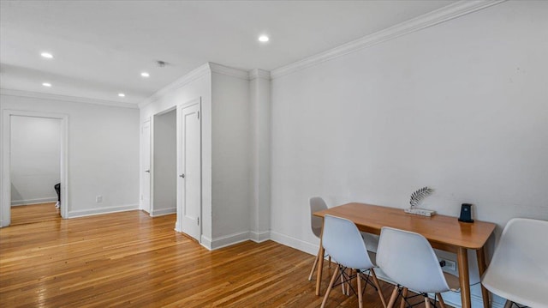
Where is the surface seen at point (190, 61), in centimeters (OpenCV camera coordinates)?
(-116, -128, 350)

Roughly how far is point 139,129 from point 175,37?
166 inches

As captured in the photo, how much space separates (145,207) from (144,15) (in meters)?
4.84

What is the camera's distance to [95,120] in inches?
224

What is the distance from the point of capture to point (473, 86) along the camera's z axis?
212 centimetres

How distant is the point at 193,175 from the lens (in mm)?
4012

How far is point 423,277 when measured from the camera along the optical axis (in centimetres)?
157

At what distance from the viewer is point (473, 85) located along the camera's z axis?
212cm

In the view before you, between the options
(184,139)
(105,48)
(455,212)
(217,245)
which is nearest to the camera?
(455,212)

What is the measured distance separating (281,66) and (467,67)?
2287 mm

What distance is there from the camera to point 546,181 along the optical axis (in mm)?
1810

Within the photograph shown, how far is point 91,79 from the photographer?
4.25 m

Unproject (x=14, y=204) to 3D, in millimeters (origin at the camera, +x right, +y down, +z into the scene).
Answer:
(-6981, 1362, 6785)

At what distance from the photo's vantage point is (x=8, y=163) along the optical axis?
4.76 meters

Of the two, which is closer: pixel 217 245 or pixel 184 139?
pixel 217 245

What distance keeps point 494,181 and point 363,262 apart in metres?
1.24

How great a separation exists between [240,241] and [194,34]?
2868 mm

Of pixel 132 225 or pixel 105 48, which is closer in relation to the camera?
pixel 105 48

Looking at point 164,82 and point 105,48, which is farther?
point 164,82

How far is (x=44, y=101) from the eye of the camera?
5.17 m

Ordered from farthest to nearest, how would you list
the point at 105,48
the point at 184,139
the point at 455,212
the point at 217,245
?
the point at 184,139 > the point at 217,245 > the point at 105,48 > the point at 455,212

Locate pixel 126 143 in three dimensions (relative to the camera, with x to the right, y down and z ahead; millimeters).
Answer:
(-3578, -249, 6098)

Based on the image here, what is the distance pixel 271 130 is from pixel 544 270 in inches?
125
